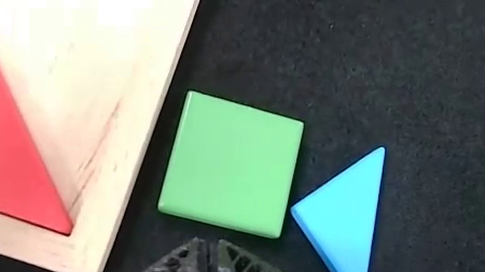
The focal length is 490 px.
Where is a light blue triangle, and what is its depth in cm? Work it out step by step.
Location: (345, 224)
Opposite edges: (292, 215), (374, 226)
Size in the image = √((374 − 292)² + (226 − 215)²) = 83 px
Actual size ≈ 2.5 cm
Depth = focal length × actual size / size in the image = 490 × 2.5 / 83 = 14.8 cm
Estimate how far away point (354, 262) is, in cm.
14.8
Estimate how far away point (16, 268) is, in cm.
14.1
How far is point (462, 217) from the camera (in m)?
0.163
